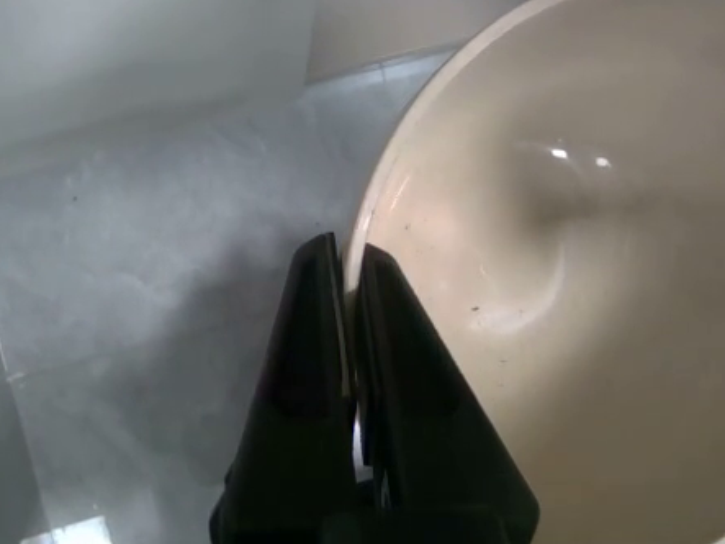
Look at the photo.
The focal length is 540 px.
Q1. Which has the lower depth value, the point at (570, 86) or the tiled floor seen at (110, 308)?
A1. The point at (570, 86)

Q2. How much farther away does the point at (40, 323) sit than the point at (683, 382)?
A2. 448 mm

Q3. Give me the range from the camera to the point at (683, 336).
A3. 164 mm

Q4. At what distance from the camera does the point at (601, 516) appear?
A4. 147 mm

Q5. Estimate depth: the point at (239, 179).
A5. 640 mm

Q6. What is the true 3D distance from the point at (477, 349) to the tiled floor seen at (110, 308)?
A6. 573 mm

